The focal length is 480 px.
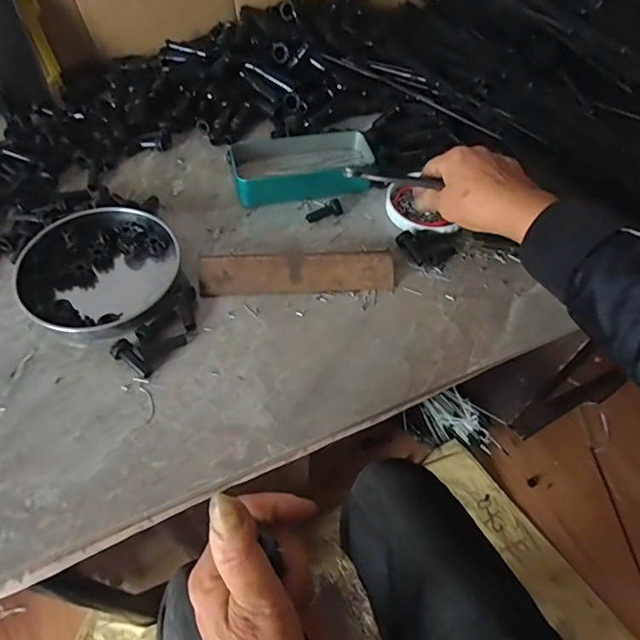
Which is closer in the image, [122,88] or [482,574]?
[482,574]

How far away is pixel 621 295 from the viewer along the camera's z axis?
0.32 meters

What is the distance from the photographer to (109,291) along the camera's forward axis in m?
0.46

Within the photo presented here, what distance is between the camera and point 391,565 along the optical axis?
1.723ft

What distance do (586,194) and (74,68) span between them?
68.7cm

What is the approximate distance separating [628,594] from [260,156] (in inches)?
46.02

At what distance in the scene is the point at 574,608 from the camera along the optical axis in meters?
1.02

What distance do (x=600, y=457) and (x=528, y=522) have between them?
0.27 m

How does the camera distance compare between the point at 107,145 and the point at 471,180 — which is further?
the point at 107,145

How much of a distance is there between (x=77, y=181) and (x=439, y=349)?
1.423 feet

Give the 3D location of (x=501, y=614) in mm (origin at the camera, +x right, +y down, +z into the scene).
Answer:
(177, 288, 477)

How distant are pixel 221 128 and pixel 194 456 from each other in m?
0.41

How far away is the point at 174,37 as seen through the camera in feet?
2.25

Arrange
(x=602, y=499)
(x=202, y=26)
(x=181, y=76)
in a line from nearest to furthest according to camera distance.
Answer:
(x=181, y=76) < (x=202, y=26) < (x=602, y=499)

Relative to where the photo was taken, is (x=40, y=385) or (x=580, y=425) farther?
(x=580, y=425)

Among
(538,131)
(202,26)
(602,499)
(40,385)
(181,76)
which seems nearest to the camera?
(40,385)

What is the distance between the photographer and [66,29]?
0.63 metres

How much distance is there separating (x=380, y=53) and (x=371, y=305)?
0.41m

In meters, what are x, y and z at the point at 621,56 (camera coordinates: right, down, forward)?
(0.339, -0.296, 0.540)

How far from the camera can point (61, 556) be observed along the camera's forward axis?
33.1cm

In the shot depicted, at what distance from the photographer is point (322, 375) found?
409 millimetres

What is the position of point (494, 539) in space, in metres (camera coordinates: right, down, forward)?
(0.384, 0.484, 1.077)

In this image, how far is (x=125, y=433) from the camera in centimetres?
37.3
